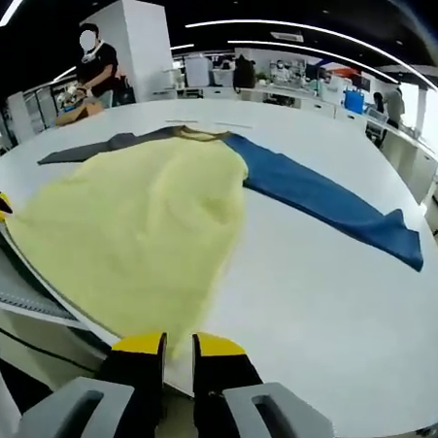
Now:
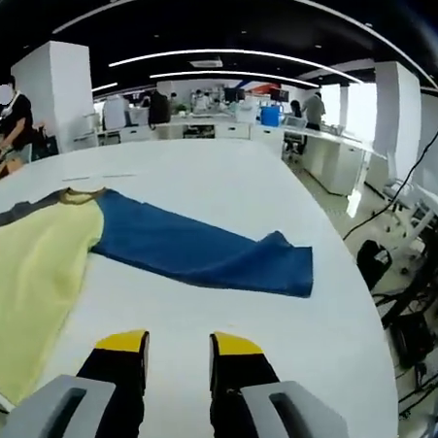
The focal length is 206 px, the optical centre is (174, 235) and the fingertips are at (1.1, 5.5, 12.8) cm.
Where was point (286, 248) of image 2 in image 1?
[403, 227]
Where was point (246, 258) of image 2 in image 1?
[380, 225]
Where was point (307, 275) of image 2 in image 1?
[418, 254]
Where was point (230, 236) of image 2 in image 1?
[363, 203]
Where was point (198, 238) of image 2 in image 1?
[338, 196]
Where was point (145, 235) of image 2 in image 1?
[293, 181]
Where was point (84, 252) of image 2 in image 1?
[240, 183]
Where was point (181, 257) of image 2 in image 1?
[331, 209]
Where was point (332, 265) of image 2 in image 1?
[431, 254]
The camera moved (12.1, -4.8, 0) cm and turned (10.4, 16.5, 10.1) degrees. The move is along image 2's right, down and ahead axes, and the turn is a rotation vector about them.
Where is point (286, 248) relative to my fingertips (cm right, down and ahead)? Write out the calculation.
In image 1: (403, 227)
Lens distortion: too large to triangulate
Estimated depth ≈ 24.9 cm
Right of the camera ≈ 15.3 cm
Down from the camera ≈ 1.7 cm
Offset = (right, down, depth) - fingertips = (15.3, 1.7, 24.9) - (1.1, 5.5, 12.8) = (14.2, -3.8, 12.1) cm
Between the fingers? no
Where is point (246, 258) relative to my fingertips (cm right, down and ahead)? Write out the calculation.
In image 1: (380, 225)
Lens distortion: too large to triangulate
Estimated depth ≈ 23.6 cm
Right of the camera ≈ 8.7 cm
Down from the camera ≈ 2.8 cm
Offset = (right, down, depth) - fingertips = (8.7, 2.8, 23.6) - (1.1, 5.5, 12.8) = (7.6, -2.7, 10.8) cm
Between the fingers? no
